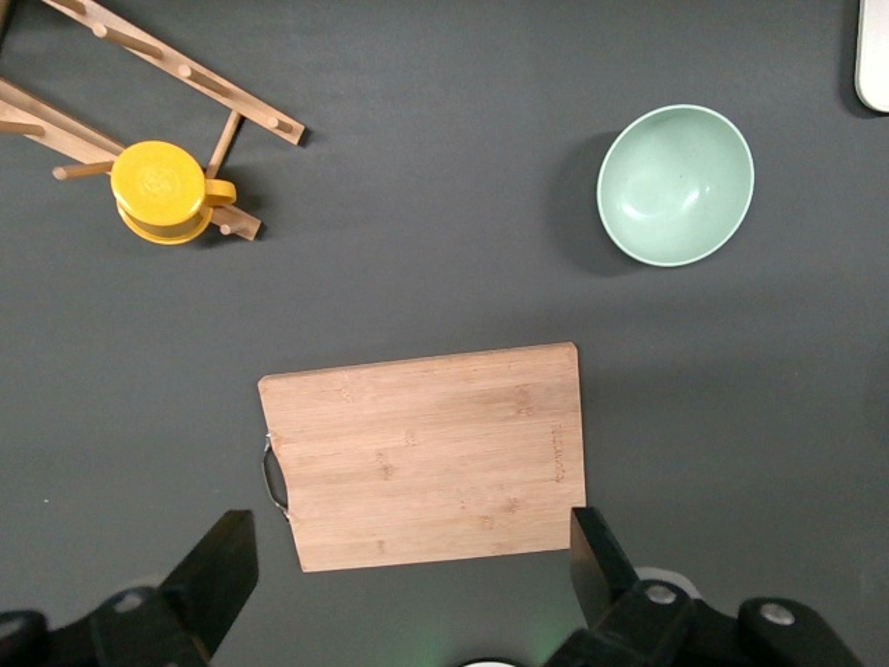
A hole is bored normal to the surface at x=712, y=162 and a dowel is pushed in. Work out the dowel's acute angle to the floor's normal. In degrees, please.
50 degrees
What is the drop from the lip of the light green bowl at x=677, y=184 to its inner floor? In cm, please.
4.4 cm
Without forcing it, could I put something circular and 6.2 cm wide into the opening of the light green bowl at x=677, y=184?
yes
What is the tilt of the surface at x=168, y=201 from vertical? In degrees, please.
62 degrees
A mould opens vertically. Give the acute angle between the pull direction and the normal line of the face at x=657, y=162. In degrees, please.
13 degrees
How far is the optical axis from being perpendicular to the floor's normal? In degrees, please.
75 degrees
